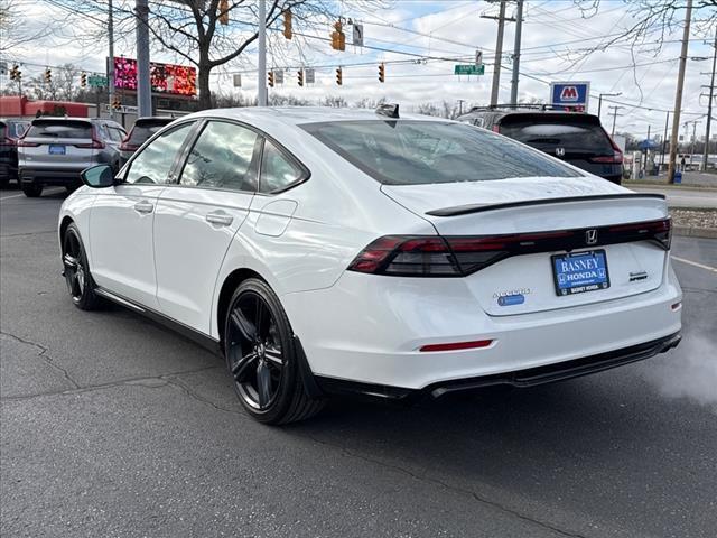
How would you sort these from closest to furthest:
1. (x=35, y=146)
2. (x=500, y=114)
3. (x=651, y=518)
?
(x=651, y=518)
(x=500, y=114)
(x=35, y=146)

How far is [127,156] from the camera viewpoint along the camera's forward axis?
14375 mm

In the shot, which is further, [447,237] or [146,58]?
[146,58]

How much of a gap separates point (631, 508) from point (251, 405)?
74.1 inches

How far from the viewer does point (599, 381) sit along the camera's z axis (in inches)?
169

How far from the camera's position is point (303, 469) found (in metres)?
3.21

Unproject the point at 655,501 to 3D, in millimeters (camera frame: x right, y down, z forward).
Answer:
(1227, 959, 2912)

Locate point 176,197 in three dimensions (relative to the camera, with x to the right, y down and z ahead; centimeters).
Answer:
(-109, -43, 424)

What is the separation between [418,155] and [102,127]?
14.0 metres

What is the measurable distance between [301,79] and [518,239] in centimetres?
2979

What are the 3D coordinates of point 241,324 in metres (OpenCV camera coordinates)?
(-0.61, 0.29, 3.68)

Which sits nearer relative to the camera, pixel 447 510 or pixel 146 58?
pixel 447 510

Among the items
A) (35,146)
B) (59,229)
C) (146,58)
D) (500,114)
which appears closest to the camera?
(59,229)

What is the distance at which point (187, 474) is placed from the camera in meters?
3.16

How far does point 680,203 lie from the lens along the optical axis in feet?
60.3

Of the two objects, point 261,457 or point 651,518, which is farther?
point 261,457

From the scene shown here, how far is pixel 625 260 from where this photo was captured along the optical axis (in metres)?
3.30

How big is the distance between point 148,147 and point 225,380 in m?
1.80

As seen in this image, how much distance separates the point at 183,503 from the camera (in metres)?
2.92

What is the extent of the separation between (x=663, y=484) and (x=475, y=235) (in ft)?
4.52

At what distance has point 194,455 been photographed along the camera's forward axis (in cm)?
334

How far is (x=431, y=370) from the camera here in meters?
2.84

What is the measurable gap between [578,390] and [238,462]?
205 centimetres
